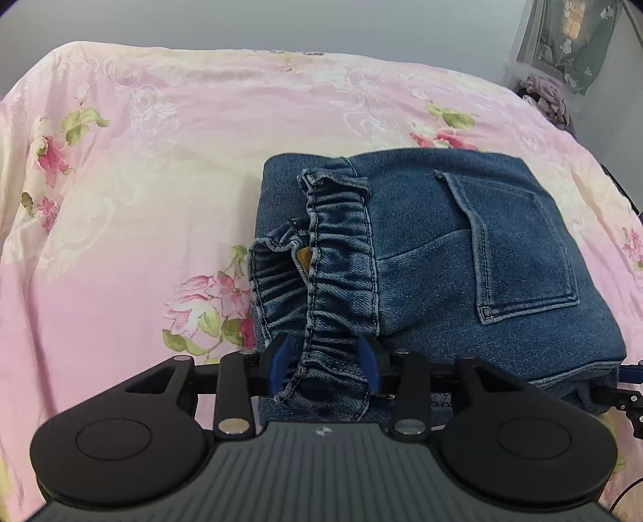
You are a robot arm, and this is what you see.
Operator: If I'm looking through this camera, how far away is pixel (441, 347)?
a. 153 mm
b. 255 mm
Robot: a
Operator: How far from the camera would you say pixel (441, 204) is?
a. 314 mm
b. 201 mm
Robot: b
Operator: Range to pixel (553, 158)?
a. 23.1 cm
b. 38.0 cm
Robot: b
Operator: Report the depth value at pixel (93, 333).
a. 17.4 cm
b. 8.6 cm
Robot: a
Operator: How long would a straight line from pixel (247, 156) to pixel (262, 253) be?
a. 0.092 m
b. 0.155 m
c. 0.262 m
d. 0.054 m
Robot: b
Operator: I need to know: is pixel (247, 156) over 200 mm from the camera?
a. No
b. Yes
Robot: b
